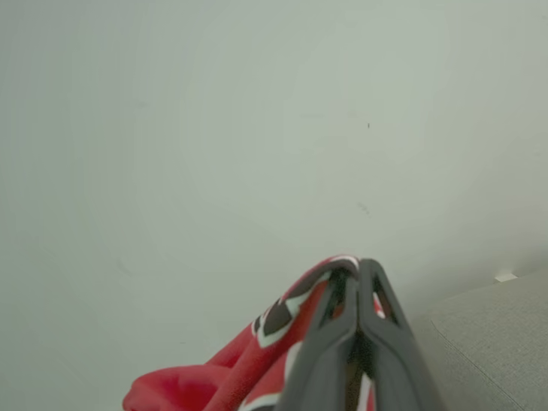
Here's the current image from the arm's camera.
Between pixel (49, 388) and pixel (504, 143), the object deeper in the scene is pixel (504, 143).
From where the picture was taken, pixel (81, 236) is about 56.7 cm away.
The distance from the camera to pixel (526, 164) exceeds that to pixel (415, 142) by 14.2 cm.
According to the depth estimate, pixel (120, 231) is 58.2 cm from the camera.
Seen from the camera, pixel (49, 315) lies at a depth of 58.9 cm.
